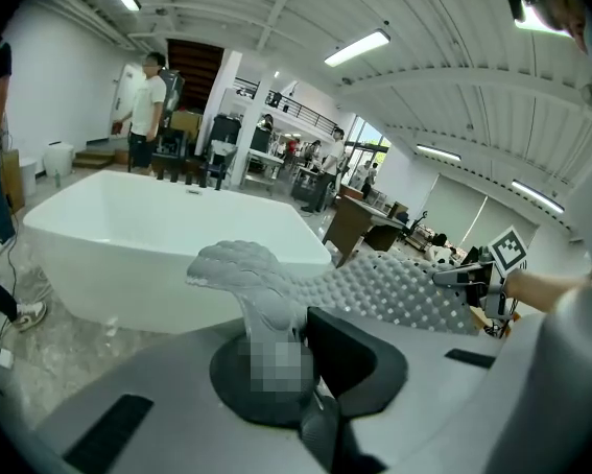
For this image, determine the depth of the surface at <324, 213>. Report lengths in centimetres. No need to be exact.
It's 359 centimetres away.
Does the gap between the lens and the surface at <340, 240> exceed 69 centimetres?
yes
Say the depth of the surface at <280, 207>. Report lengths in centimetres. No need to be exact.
I'd estimate 116 centimetres.
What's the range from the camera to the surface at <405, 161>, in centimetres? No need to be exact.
I'd estimate 429 centimetres.
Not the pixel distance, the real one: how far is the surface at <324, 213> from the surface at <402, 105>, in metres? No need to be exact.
I'd say 2.91 metres.
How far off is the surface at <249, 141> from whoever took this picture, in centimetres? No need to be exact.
It's about 271 centimetres away.
